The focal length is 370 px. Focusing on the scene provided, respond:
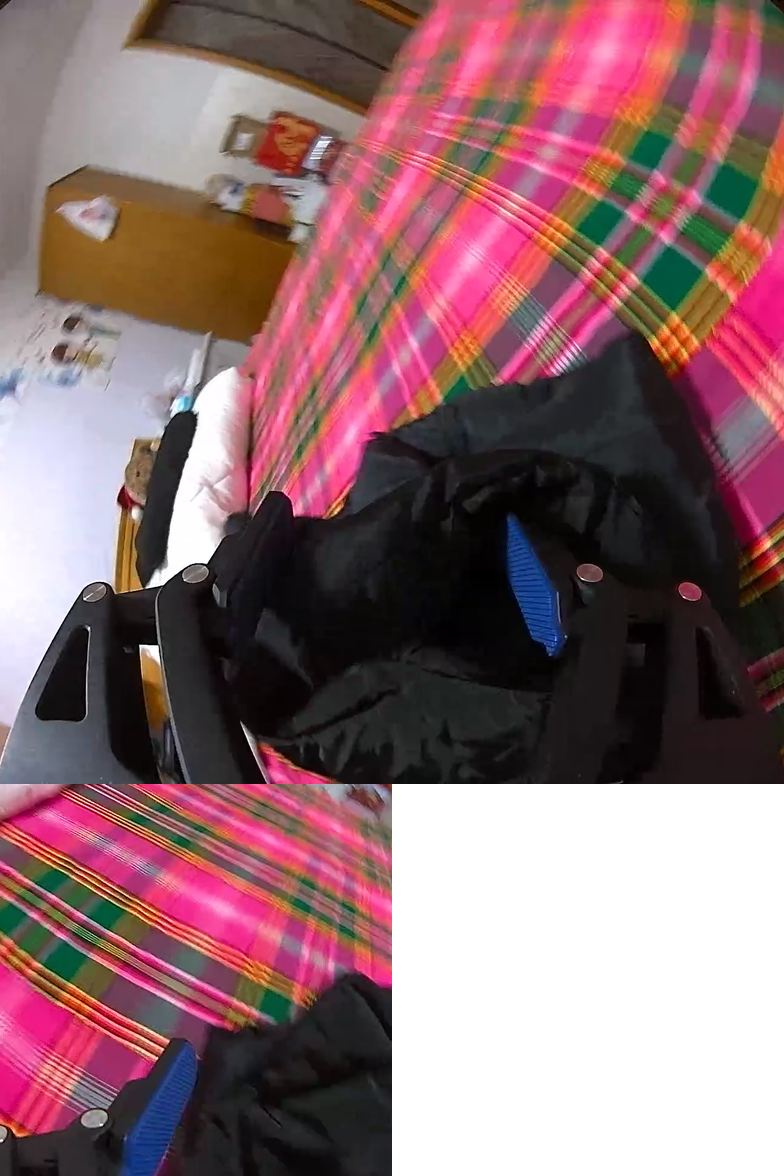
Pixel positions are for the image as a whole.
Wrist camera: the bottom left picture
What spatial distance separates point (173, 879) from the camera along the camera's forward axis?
1.516 feet

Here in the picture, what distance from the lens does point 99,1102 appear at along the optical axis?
0.265 m

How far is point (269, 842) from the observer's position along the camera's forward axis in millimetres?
637

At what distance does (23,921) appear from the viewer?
34.1 centimetres

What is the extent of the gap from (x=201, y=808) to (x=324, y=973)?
1.310 feet

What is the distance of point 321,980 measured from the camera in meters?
0.424

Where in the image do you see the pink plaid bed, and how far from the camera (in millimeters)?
(80,914), 372 millimeters

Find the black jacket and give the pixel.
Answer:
(347, 1133)

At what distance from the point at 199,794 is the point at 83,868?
0.380m

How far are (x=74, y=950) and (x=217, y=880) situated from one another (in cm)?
23.1

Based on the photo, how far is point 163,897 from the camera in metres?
0.432

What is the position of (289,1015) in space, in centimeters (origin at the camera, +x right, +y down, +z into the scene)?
(9.5, 3.7, 37.4)

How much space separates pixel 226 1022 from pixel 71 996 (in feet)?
0.470

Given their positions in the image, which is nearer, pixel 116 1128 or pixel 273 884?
pixel 116 1128

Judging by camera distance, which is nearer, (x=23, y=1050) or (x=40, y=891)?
(x=23, y=1050)

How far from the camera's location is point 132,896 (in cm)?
41.4

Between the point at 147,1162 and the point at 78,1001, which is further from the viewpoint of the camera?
the point at 78,1001

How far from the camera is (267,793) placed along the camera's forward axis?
0.824 m

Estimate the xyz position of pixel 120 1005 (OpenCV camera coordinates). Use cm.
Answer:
(-6.7, 2.2, 32.6)
